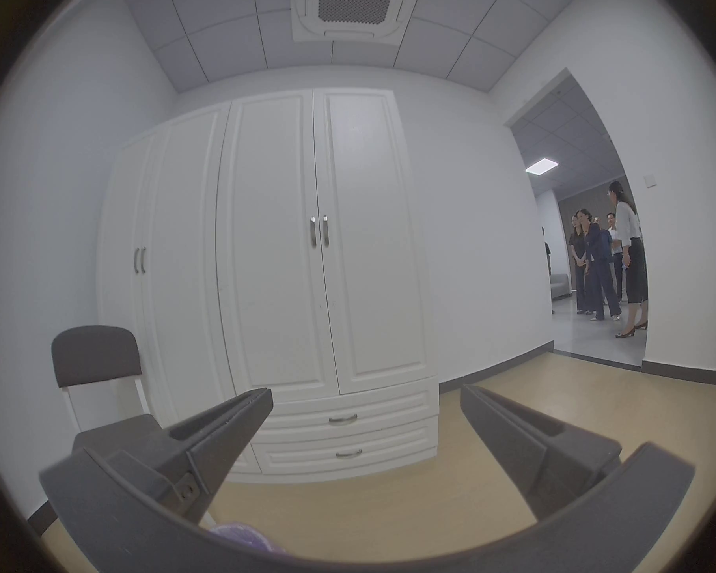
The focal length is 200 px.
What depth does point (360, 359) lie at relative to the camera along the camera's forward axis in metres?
0.724

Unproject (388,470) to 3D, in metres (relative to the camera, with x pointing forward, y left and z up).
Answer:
(0.720, -0.136, -0.827)

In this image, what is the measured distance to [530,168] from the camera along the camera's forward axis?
10.408 feet

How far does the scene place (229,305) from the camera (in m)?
0.666

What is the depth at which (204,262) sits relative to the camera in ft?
2.150

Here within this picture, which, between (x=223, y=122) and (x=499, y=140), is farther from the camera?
(x=499, y=140)

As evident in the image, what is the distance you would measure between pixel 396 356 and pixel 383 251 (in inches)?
15.60

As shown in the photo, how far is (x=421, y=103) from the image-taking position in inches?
55.45

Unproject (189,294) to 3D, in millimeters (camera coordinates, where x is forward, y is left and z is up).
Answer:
(642, 642, -28)

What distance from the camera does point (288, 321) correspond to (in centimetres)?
69.5

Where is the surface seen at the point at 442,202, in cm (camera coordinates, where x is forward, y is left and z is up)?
(138.6, -62.2, 62.6)

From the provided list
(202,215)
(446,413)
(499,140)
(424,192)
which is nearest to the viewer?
(202,215)

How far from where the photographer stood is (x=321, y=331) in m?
0.710

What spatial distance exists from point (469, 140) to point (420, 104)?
0.544 m

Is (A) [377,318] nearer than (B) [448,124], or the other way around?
(A) [377,318]

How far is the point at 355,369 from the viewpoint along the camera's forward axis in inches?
28.33

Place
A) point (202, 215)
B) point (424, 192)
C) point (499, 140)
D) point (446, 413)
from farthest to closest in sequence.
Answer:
point (499, 140) > point (424, 192) > point (446, 413) > point (202, 215)

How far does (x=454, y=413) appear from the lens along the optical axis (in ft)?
3.492

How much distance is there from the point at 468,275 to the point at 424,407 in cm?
103.2

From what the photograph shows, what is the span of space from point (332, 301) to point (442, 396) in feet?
3.812

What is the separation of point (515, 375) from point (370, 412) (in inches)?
54.25

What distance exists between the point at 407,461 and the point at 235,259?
3.651 ft

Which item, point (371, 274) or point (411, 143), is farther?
point (411, 143)
